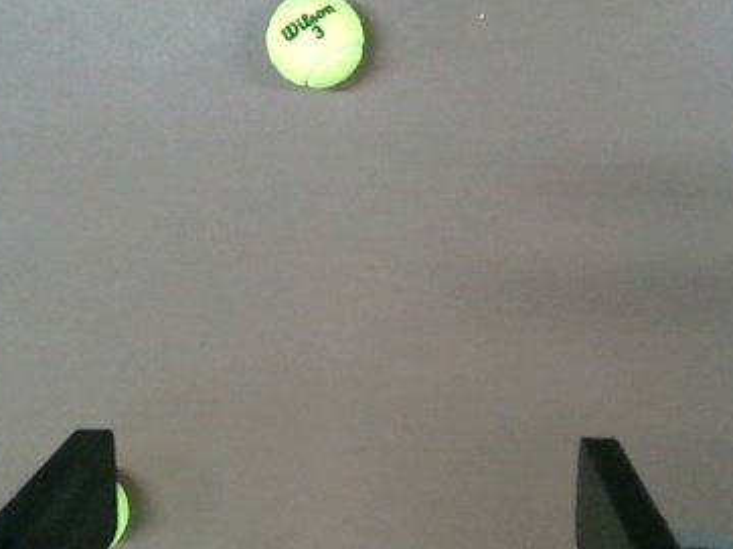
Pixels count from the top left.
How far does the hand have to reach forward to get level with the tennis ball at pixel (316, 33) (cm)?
38.2 centimeters
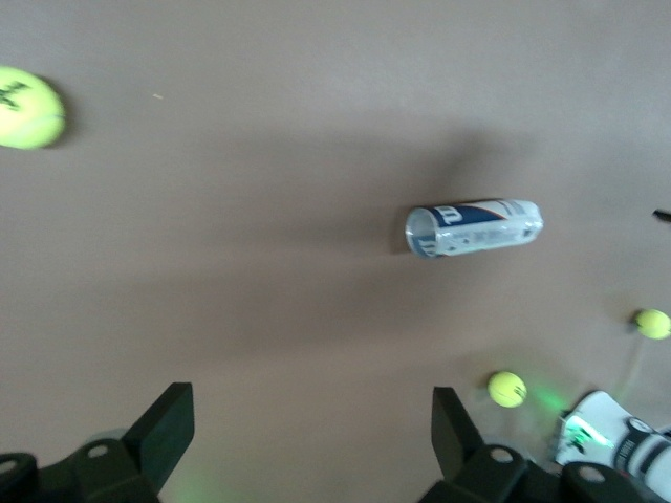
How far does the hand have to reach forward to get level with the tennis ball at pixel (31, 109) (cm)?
19.7 centimeters
